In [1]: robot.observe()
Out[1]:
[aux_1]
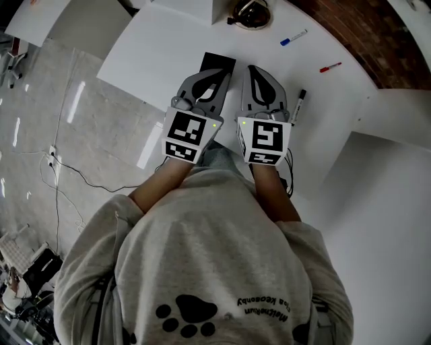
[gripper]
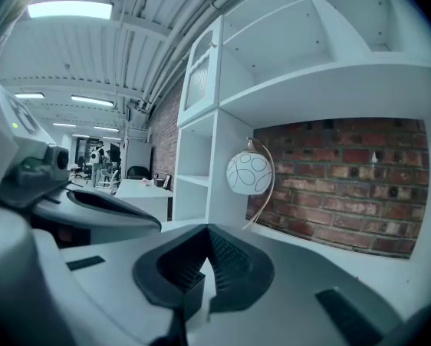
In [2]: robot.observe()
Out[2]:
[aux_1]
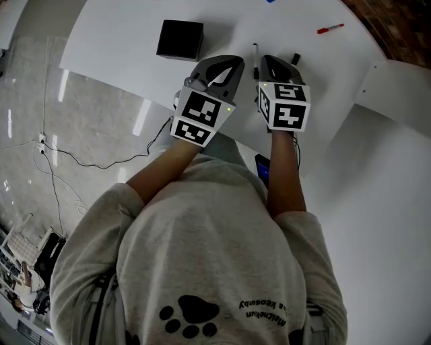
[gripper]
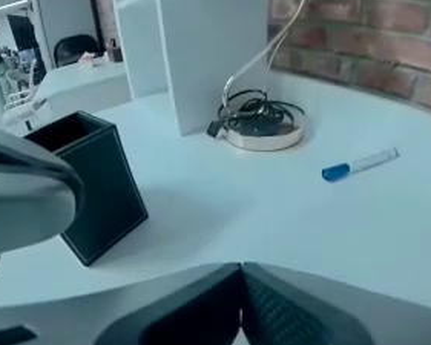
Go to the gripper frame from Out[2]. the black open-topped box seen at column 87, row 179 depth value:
0.192 meters
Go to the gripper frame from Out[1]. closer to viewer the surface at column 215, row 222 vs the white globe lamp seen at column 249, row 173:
the white globe lamp seen at column 249, row 173
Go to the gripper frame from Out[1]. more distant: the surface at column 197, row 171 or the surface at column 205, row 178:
the surface at column 197, row 171
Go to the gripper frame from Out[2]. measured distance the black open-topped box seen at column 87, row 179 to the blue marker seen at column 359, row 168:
0.321 meters
